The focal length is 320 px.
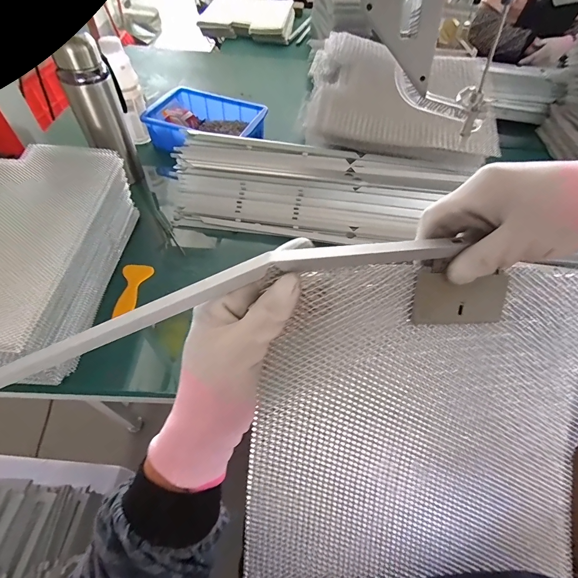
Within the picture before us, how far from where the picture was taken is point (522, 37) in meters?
1.198

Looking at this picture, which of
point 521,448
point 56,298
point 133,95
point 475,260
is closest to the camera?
point 475,260

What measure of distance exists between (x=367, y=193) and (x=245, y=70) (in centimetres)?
72.8

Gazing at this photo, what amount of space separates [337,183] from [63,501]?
72.9 cm

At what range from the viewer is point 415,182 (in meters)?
0.594

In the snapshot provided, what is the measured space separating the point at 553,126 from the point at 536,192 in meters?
0.925

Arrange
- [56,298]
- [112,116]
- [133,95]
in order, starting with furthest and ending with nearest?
[133,95] > [112,116] > [56,298]

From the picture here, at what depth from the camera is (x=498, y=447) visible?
0.345m

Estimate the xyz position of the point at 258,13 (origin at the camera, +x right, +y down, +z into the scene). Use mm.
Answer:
(-124, -1114, 1291)

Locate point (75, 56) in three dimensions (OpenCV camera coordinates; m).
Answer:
(-0.331, -0.361, 0.496)

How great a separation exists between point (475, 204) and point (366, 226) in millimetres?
401

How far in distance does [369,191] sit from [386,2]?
355 mm

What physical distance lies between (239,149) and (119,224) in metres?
0.261

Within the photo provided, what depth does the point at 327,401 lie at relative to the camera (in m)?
0.324

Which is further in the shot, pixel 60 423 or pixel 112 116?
pixel 60 423

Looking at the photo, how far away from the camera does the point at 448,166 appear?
0.604m

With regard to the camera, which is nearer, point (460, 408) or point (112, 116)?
point (460, 408)

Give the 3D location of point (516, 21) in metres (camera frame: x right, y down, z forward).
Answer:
(0.855, -1.004, 1.199)

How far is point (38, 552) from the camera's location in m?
0.491

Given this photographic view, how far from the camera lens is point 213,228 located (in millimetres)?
599

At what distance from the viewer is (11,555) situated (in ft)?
1.446

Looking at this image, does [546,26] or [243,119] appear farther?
[546,26]

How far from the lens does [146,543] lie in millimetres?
196
